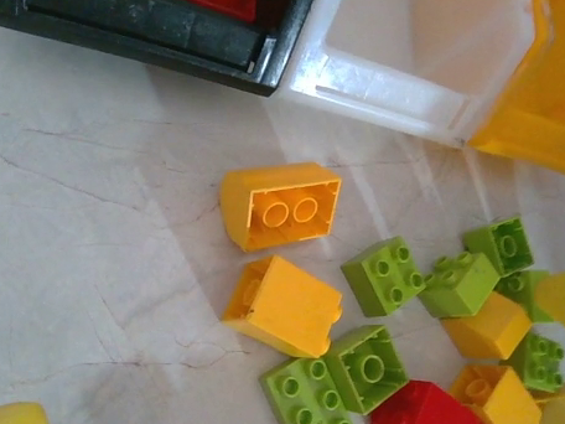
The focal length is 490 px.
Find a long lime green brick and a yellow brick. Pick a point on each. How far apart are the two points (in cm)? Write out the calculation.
Long lime green brick: at (300, 389), depth ≈ 22.3 cm
Yellow brick: at (280, 306), depth ≈ 20.6 cm
Offset across the image ≈ 4.1 cm
Depth offset = 22.3 - 20.6 = 1.7 cm
Straight-line distance = √(offset across the image² + depth offset²) = √(4.1² + 1.7²) = 4.4 cm
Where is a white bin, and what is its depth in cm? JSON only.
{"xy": [449, 5], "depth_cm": 29.1}
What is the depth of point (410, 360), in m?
0.274
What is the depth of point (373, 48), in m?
0.298
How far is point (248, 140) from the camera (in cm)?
24.9
